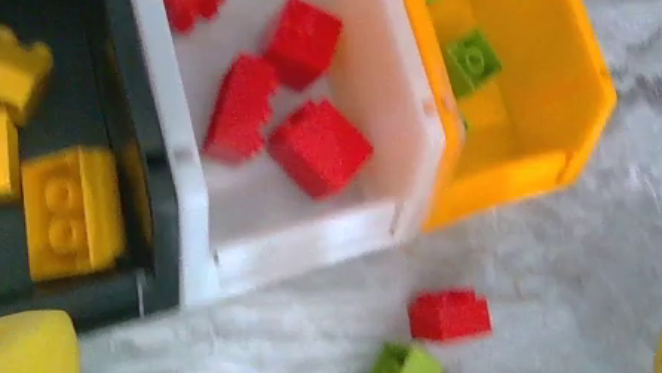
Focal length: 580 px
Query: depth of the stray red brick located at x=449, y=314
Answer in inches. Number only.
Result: 11.7
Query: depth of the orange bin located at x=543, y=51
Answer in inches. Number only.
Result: 13.8
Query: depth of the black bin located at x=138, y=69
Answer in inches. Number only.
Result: 8.5
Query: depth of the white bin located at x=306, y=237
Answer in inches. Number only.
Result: 10.4
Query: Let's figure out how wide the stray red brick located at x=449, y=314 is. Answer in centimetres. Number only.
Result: 2.5
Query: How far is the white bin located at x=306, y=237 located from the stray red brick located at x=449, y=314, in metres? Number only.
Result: 0.090
